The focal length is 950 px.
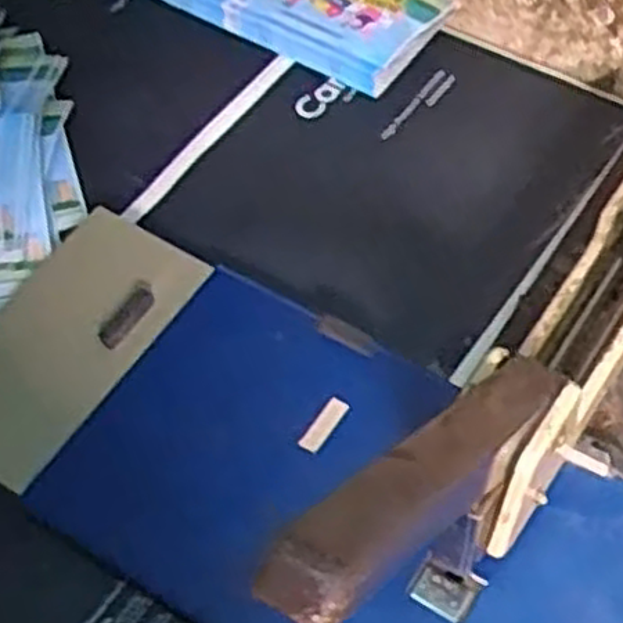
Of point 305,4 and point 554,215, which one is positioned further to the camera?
point 305,4

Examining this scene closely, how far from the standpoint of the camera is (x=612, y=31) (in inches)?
30.19

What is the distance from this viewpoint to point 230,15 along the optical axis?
33.68 inches

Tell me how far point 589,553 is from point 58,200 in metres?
0.478

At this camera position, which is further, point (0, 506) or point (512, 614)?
point (0, 506)

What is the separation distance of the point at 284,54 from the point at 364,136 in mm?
108

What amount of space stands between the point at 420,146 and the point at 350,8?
0.459 ft

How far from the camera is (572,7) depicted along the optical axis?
782mm

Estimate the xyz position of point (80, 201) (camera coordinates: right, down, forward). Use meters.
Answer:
(-0.181, -0.085, 0.764)

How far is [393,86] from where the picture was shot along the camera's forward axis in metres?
0.801

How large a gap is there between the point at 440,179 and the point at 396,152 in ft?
0.178

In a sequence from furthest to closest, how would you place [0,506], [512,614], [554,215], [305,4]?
[305,4], [554,215], [0,506], [512,614]

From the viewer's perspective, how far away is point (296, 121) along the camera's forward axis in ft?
2.650

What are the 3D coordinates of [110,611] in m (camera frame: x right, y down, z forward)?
(-0.122, 0.182, 0.562)

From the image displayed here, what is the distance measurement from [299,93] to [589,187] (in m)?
0.253

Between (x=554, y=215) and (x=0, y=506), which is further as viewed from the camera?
(x=554, y=215)

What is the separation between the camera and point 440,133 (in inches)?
30.50

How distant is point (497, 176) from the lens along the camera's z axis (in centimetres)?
72.7

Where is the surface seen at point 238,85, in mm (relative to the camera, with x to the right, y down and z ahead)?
(-60, -184, 811)

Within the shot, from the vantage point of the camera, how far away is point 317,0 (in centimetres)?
83.0

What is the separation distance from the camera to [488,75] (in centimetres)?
81.4

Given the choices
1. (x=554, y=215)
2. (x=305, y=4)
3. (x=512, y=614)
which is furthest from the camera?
(x=305, y=4)

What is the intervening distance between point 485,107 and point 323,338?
27.6cm
